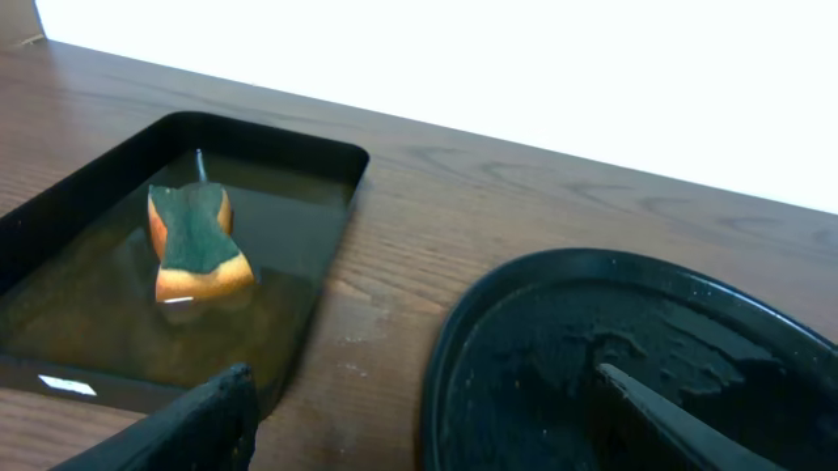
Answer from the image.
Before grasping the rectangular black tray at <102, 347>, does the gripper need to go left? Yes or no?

Yes

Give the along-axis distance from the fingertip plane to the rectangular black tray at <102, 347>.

Still 111mm.

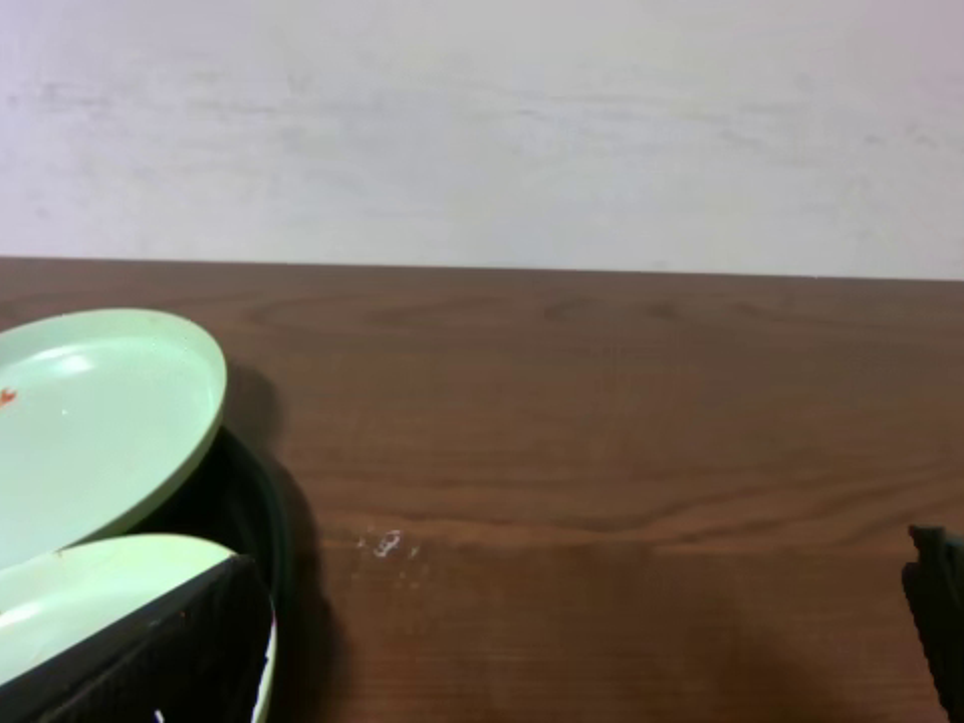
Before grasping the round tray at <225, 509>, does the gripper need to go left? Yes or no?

Yes

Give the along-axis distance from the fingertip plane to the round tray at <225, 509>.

Still 196mm.

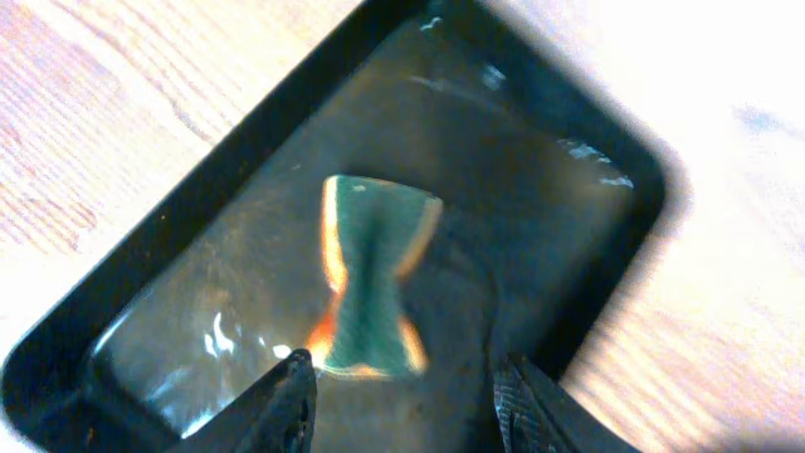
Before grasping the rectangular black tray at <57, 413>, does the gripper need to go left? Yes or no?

Yes

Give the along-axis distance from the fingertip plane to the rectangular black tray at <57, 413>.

Still 40mm.

